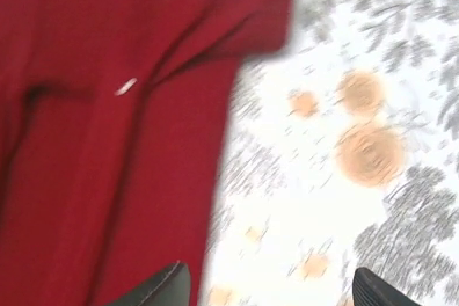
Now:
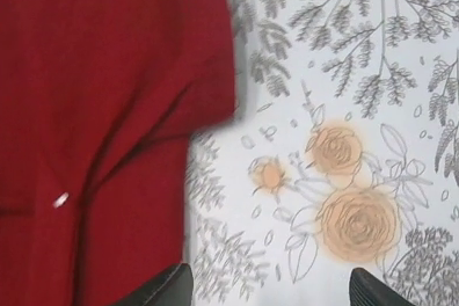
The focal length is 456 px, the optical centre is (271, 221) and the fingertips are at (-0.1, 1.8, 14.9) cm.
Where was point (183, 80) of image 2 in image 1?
[247, 10]
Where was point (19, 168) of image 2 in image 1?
[87, 58]
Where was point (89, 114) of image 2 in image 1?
[160, 23]
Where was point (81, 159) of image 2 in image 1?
[147, 59]
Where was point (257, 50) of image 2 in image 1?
[307, 3]
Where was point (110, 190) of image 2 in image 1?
[168, 90]
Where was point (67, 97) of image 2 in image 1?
[143, 6]
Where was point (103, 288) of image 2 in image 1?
[149, 169]
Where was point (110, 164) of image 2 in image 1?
[172, 67]
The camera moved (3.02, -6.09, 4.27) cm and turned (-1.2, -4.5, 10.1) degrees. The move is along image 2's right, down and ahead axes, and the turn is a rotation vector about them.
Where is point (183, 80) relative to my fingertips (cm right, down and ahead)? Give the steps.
Same point in image 1: (247, 10)
Lens distortion: small
Corrected for the turn = (247, 10) rotated by (1.2, 4.5, -10.1) degrees = (245, 4)
Disparity in y = 4 − 80 = -76 px
Pixels from centre = 4 − 221 = -217 px
Depth = (focal length × move down − pixels from centre × move ahead) / disparity = (456 × (-6.09) − (-217) × 4.27) / (-76) = (-2777.04 − (-926.59)) / (-76) = -1850.45 / (-76) = 24.3 cm
Right of the camera = (x − centre x) × depth / focal length = (183 − 271) × 24.3 / 456 = -4.7 cm
Down from the camera = (y − centre y) × depth / focal length = (80 − 221) × 24.3 / 456 = -7.5 cm
Offset = (right, down, depth) − fingertips = (-4.7, -7.5, 24.3) − (-0.1, 1.8, 14.9) = (-4.6, -9.3, 9.4) cm
Between the fingers? no
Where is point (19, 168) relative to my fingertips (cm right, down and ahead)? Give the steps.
Same point in image 1: (87, 58)
Lens distortion: small
Corrected for the turn = (87, 58) rotated by (1.2, 4.5, -10.1) degrees = (101, 83)
Disparity in y = 83 − 168 = -85 px
Pixels from centre = 83 − 221 = -138 px
Depth = (focal length × move down − pixels from centre × move ahead) / disparity = (456 × (-6.09) − (-138) × 4.27) / (-85) = (-2777.04 − (-589.26)) / (-85) = -2187.78 / (-85) = 25.7 cm
Right of the camera = (x − centre x) × depth / focal length = (19 − 271) × 25.7 / 456 = -14.2 cm
Down from the camera = (y − centre y) × depth / focal length = (168 − 221) × 25.7 / 456 = -3.0 cm
Offset = (right, down, depth) − fingertips = (-14.2, -3.0, 25.7) − (-0.1, 1.8, 14.9) = (-14.1, -4.8, 10.8) cm
Between the fingers? no
